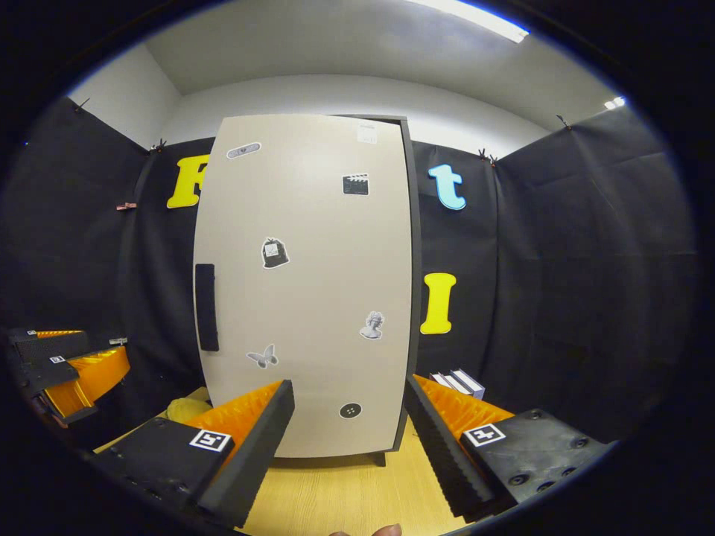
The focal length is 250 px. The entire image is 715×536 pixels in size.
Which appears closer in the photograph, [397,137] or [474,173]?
[397,137]

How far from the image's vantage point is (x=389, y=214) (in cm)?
39.7

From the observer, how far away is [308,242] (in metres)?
0.350

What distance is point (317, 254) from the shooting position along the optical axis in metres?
0.353

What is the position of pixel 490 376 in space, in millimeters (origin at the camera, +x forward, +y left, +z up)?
(945, -673, -600)

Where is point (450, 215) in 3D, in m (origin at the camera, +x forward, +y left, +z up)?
(1.074, -0.451, 0.288)

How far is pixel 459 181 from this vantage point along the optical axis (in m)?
1.103

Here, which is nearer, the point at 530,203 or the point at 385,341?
the point at 385,341

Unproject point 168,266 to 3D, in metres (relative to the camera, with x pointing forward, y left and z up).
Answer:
(0.762, 0.773, 0.015)

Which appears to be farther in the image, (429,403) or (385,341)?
(385,341)

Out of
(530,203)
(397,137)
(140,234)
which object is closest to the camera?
(397,137)

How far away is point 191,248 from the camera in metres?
0.809

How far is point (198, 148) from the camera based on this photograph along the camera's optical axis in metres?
0.818

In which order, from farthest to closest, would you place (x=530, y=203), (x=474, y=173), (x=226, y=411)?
(x=474, y=173) > (x=530, y=203) > (x=226, y=411)

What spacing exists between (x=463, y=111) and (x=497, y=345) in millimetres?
1692

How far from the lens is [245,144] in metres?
0.323

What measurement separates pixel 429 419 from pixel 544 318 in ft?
3.333

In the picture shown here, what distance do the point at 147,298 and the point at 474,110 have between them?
231.1 cm

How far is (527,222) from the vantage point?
0.906m

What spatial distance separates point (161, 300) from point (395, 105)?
5.561ft

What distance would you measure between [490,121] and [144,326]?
95.30 inches

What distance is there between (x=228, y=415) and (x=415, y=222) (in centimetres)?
41.1

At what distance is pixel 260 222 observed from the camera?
32.9 cm
